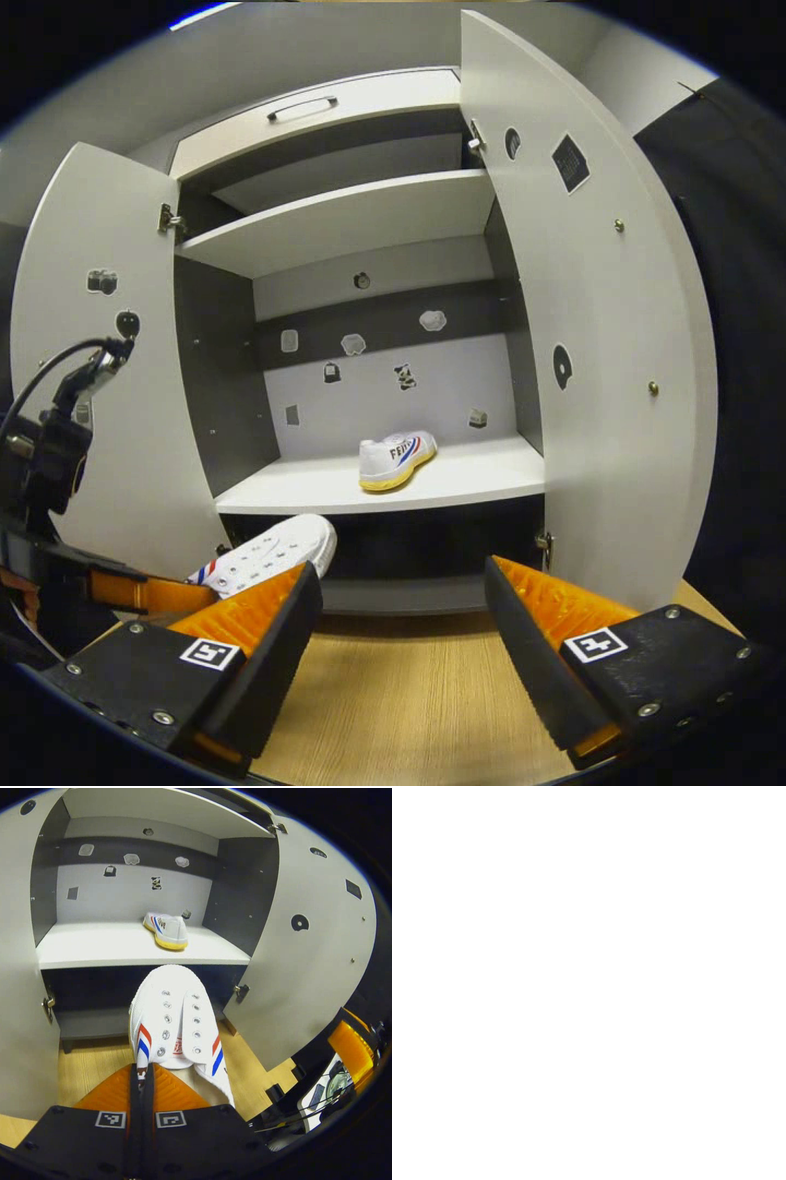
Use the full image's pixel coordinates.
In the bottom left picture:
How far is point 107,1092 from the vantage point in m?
0.08

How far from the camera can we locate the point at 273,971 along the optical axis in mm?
384

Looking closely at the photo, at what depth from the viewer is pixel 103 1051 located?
41.1 cm

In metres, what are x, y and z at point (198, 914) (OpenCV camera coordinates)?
(0.027, -0.296, 0.620)

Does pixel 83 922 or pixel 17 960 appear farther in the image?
pixel 83 922

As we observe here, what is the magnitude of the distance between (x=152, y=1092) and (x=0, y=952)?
191 mm

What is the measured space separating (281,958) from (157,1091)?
0.38 metres

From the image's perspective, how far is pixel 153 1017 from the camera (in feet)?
0.47

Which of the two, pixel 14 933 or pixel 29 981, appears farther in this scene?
pixel 29 981

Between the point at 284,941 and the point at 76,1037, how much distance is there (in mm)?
525

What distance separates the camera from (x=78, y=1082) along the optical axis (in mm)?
299

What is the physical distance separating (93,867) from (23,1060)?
1.770ft

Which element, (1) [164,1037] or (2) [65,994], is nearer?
(1) [164,1037]

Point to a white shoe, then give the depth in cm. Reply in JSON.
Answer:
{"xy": [173, 1016], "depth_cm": 15.3}

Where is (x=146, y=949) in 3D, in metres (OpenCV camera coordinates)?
(-0.095, -0.079, 0.328)

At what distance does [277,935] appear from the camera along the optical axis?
1.209 ft

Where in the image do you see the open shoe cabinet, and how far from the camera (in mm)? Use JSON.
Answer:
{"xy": [141, 952], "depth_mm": 313}

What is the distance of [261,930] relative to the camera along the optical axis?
0.42 metres

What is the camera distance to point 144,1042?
129mm
